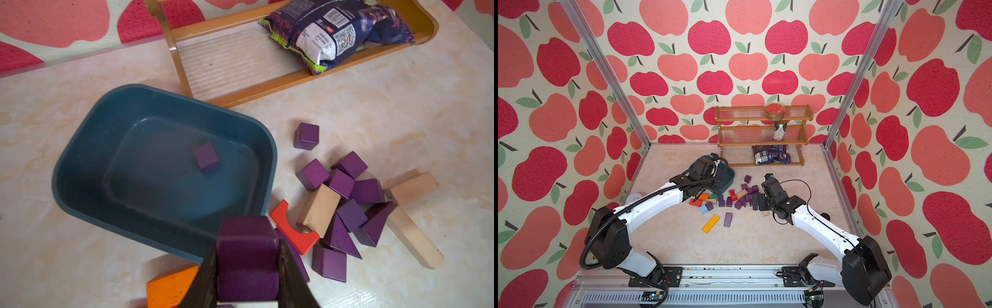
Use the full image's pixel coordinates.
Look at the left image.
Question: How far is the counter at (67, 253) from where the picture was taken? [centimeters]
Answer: The camera is separated from the counter at (67, 253) by 22.5 cm.

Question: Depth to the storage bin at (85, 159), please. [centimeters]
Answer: Seen from the camera, the storage bin at (85, 159) lies at a depth of 22.3 cm.

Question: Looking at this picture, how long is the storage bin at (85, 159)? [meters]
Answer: The estimate for the length of the storage bin at (85, 159) is 0.244 m.

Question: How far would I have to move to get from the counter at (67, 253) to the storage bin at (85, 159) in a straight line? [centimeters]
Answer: The actual distance between the counter at (67, 253) and the storage bin at (85, 159) is close to 11.8 cm.

